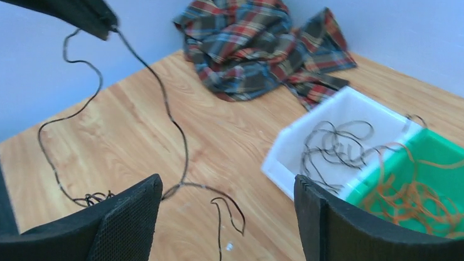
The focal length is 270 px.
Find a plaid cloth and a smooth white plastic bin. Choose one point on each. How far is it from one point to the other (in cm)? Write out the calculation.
Plaid cloth: at (250, 56), depth ~ 56.9 cm
Smooth white plastic bin: at (350, 106), depth ~ 42.0 cm
Offset across the image ~ 19.7 cm
Depth offset = 56.9 - 42.0 = 14.9 cm
Total distance = sqrt(offset across the image**2 + depth offset**2) = sqrt(19.7**2 + 14.9**2) = 24.7 cm
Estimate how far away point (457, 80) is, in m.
0.472
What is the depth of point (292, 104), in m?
0.517
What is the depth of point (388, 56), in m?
0.543
